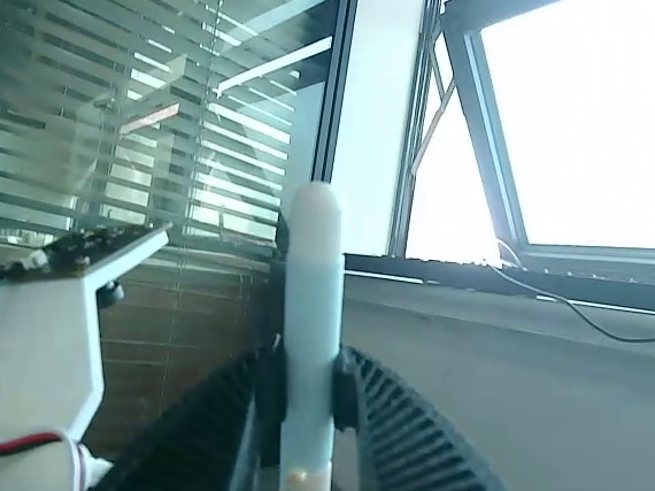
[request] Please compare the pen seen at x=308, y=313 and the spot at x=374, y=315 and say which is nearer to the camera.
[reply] The pen seen at x=308, y=313.
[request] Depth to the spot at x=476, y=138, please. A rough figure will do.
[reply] 0.74 m.
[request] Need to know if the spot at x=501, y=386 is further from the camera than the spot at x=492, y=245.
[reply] No.
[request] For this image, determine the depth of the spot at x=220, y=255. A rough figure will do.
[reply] 0.68 m.
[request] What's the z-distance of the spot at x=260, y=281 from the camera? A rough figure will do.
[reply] 0.71 m.
